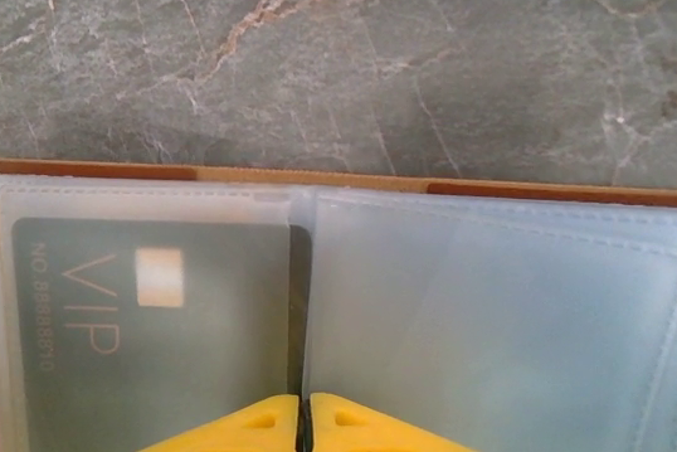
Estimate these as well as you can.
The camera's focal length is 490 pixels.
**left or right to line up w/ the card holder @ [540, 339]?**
Right

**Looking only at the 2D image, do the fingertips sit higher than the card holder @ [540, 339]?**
No

